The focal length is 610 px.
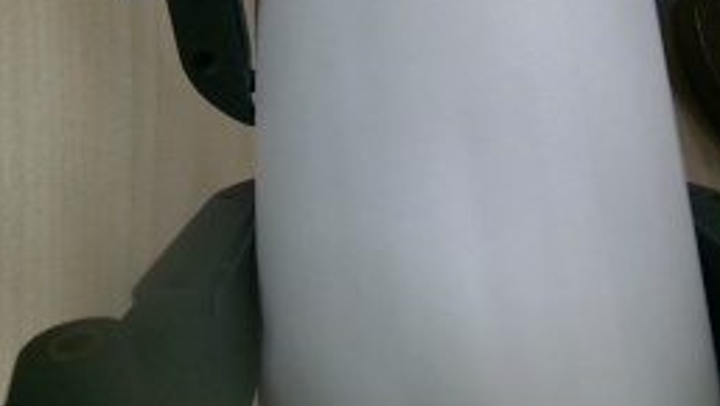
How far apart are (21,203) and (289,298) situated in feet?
0.362

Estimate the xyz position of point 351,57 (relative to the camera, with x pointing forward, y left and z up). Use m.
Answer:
(0.062, 0.001, 0.015)

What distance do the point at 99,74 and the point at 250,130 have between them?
0.127ft

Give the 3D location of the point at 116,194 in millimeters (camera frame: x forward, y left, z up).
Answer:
(149, 58, 2)

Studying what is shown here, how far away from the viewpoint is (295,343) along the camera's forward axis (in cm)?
6.4

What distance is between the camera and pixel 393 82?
2.35 inches

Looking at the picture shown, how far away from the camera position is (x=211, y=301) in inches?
2.49

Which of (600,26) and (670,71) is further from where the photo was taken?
(670,71)

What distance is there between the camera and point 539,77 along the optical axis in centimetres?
5.9

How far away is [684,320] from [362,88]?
41 millimetres

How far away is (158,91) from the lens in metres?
0.153

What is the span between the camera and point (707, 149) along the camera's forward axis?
161mm

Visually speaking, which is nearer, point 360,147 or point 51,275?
point 360,147

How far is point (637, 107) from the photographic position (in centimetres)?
6.2

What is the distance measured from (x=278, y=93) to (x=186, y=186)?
0.089 metres

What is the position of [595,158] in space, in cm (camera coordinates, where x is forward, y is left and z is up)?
(5.9, -2.3, 0.4)

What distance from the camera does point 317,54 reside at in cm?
6.3

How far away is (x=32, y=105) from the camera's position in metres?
0.151

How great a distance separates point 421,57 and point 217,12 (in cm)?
3.2

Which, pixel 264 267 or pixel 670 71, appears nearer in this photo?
pixel 264 267

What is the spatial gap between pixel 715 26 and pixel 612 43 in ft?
0.386
